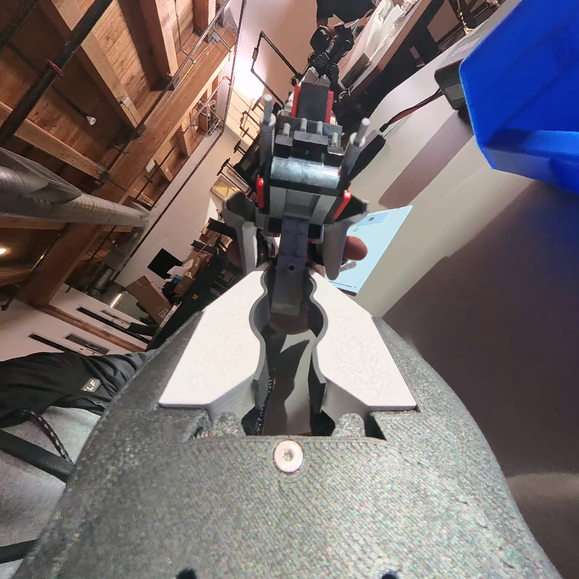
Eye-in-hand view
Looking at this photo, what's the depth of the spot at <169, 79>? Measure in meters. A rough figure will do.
4.5
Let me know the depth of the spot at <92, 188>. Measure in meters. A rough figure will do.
4.5
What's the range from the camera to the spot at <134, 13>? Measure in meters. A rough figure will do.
3.3
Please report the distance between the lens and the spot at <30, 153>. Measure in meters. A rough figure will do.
3.2
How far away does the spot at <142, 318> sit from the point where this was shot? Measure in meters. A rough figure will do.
4.3
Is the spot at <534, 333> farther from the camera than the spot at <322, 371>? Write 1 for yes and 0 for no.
1
